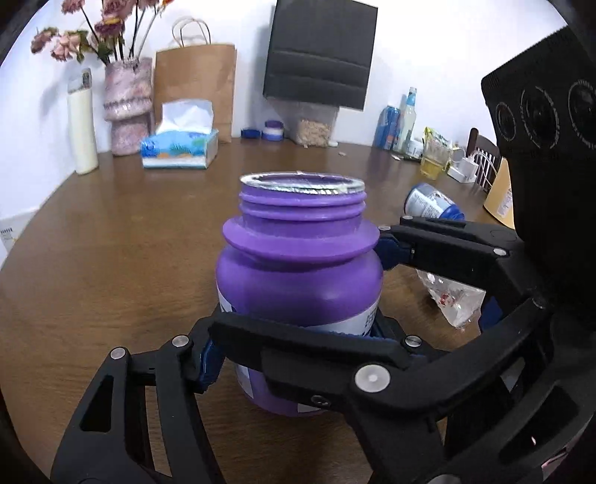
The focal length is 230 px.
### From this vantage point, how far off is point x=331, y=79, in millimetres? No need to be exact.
447 mm

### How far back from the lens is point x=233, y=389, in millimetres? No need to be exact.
121 mm

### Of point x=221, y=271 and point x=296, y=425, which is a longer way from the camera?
Point x=296, y=425

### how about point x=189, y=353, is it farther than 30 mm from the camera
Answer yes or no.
Yes

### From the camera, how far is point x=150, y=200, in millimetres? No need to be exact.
274 mm

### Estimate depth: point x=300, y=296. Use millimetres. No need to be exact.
67 mm

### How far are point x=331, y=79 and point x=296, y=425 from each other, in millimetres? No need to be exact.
604 mm

